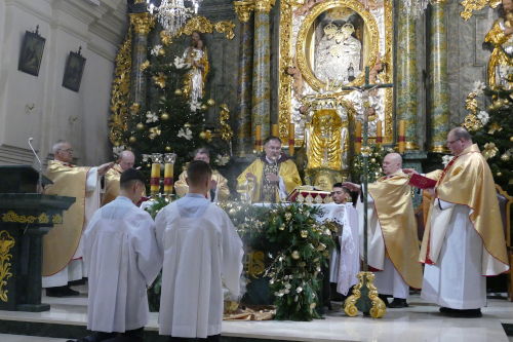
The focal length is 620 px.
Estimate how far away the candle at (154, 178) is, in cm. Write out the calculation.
Opposite edges: (155, 162), (154, 194)
True size ≈ 33.3 cm
Apparent size = √((155 - 154)² + (194 - 162)²) = 32 px
Depth = focal length × true size / apparent size = 620 × 33.3 / 32 = 645.2 cm
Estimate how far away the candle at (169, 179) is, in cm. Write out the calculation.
Opposite edges: (169, 163), (168, 194)
True size ≈ 33.1 cm
Apparent size = √((169 - 168)² + (194 - 163)²) = 31 px
Depth = focal length × true size / apparent size = 620 × 33.1 / 31 = 662.0 cm
